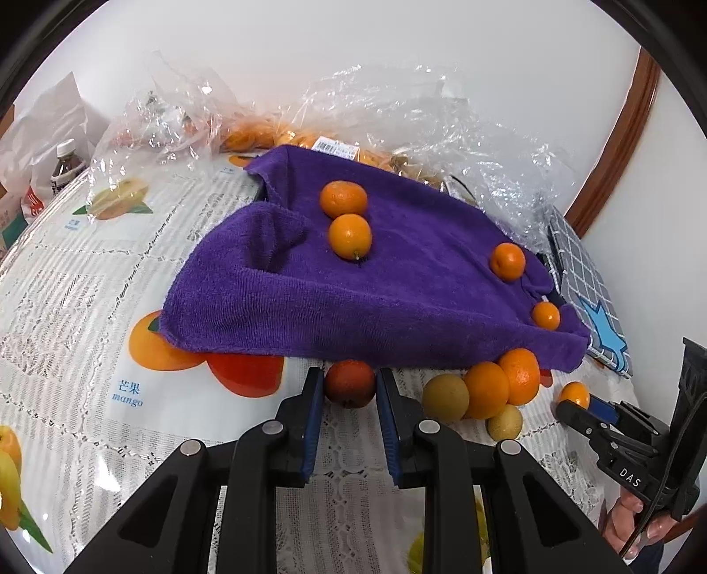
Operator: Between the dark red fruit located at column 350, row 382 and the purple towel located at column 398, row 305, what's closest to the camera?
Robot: The dark red fruit.
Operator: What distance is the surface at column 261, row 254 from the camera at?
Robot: ~0.14 meters.
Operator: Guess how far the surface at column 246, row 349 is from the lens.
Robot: ~0.13 meters.
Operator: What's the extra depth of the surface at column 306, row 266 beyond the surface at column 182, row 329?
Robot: ~0.07 meters.
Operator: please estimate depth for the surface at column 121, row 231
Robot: ~0.14 meters.
